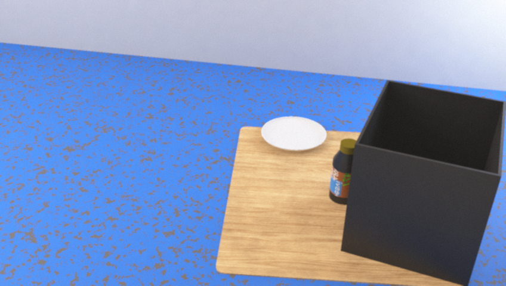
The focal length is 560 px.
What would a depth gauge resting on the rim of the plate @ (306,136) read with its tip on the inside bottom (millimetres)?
10

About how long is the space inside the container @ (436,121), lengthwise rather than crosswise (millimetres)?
215

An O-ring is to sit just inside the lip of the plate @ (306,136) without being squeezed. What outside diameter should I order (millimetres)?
127

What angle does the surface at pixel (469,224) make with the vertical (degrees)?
0

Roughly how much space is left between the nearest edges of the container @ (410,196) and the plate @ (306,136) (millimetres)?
122

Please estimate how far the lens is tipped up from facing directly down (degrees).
58

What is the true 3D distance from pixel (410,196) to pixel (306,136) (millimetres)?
401

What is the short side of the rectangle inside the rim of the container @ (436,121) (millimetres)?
179

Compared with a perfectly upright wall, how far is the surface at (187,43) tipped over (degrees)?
0

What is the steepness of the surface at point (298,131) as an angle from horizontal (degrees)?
0

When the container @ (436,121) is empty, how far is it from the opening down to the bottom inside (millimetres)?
189

